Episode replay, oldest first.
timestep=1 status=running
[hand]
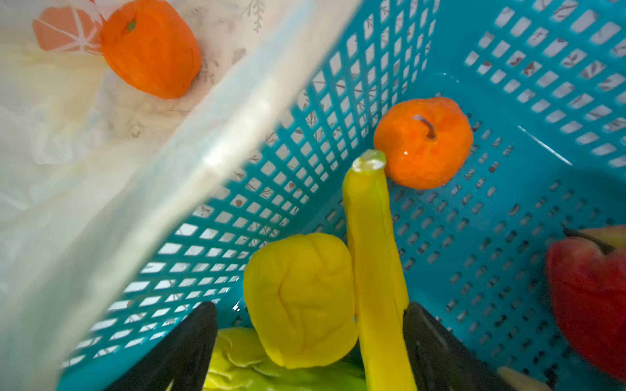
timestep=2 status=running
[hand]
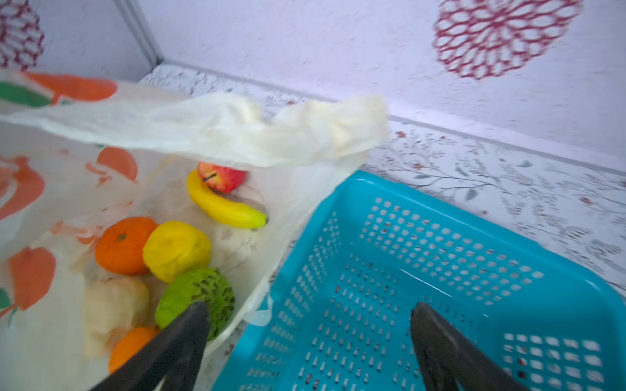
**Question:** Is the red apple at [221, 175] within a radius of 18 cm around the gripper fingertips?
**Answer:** No.

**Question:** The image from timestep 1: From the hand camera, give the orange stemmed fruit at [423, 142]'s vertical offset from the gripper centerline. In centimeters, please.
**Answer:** up by 5.3

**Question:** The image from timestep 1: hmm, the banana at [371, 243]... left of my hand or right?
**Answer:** right

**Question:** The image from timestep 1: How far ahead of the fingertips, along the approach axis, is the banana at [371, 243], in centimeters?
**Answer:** 3.3

